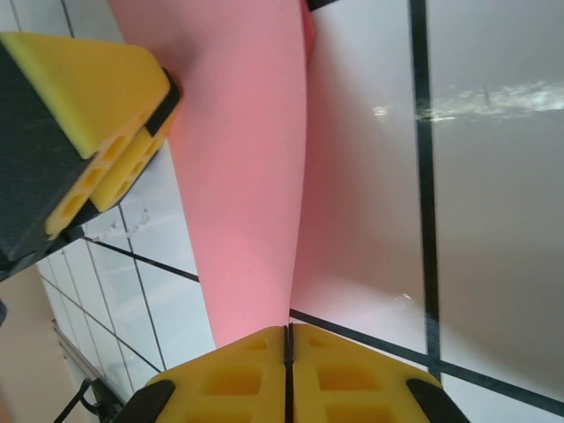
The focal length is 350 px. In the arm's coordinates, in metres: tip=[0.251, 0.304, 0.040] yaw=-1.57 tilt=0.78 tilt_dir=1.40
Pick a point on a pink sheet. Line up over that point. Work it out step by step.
Pink sheet: pixel (235, 55)
Where the gripper would land: (350, 299)
Offset right in the picture ~ -0.045 m
Offset up in the picture ~ 0.076 m
Picture right, in the arm's axes = (cos(yaw), sin(yaw)) = (cos(-1.57), sin(-1.57)) = (0.001, -1.000)
Picture up, in the arm's axes = (-sin(yaw), cos(yaw)) = (1.000, 0.001)
Move = offset right * picture right + offset up * picture up = -0.045 * (0.001, -1.000) + 0.076 * (1.000, 0.001) = (0.076, 0.045) m
Target = tip + move = (0.251, 0.304) + (0.076, 0.045) = (0.327, 0.349) m
Distance to move = sqrt(0.076**2 + 0.045**2) = 0.088 m
Already lined up (within 0.02 m)? 0.088 >= 0.02, so no
